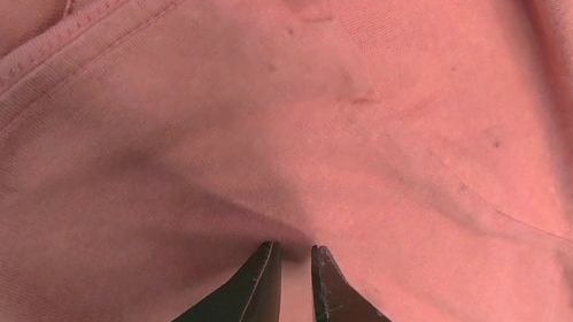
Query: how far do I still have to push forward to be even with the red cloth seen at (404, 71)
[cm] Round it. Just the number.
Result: 5
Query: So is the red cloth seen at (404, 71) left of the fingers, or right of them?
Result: right
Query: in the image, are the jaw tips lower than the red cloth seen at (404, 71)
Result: yes
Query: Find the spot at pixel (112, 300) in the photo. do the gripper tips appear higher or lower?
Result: higher
